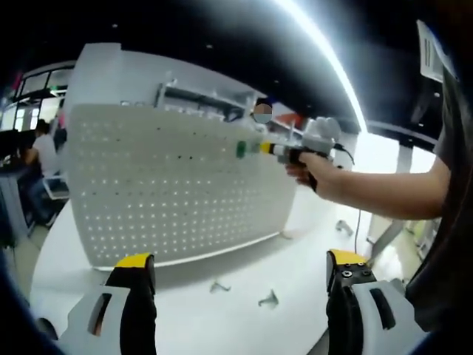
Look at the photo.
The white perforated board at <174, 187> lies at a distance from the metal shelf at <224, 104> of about 270.7 centimetres.
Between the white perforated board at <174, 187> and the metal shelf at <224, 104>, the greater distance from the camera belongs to the metal shelf.
